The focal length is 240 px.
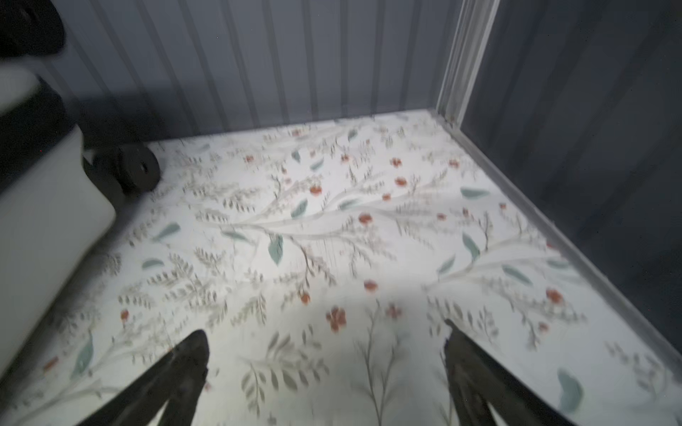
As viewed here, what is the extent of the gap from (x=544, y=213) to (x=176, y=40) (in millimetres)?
560

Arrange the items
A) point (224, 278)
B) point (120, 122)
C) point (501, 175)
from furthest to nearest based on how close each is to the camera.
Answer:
point (120, 122) > point (501, 175) > point (224, 278)

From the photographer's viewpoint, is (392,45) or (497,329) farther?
(392,45)

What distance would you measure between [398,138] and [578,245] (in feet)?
0.80

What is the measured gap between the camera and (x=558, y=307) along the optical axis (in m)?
0.18

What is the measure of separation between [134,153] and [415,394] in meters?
0.37

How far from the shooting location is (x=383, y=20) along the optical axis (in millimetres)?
369

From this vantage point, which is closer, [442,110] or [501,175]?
[501,175]

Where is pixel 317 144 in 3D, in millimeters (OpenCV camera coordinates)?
(-18, -91, 372)

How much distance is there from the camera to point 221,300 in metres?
0.21

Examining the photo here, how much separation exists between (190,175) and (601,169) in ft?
1.56

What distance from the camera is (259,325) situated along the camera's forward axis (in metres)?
0.19

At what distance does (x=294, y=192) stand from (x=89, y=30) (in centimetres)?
37.2

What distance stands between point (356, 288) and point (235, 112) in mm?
378

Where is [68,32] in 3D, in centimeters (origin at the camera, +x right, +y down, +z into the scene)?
(-36.8, -23.4, 33.9)

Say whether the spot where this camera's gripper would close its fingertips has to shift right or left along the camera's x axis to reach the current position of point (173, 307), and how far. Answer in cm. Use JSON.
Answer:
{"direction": "left", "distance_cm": 13.2}

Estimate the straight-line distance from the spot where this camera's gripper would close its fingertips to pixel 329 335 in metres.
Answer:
0.10

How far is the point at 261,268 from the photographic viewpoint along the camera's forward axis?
0.23 meters

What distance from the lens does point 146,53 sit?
0.36 meters

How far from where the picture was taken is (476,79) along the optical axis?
400 millimetres

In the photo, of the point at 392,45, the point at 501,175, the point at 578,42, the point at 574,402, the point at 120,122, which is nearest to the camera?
the point at 574,402

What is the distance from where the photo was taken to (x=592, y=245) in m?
0.25

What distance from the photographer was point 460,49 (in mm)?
397

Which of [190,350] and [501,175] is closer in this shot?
[190,350]

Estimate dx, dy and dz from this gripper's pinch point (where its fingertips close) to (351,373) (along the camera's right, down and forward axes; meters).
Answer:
(0.017, 0.057, 0.071)

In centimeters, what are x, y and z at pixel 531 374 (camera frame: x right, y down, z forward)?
(13.5, 10.3, 15.8)

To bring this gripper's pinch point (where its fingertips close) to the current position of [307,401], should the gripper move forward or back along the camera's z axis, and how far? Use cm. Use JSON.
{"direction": "forward", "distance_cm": 6.2}
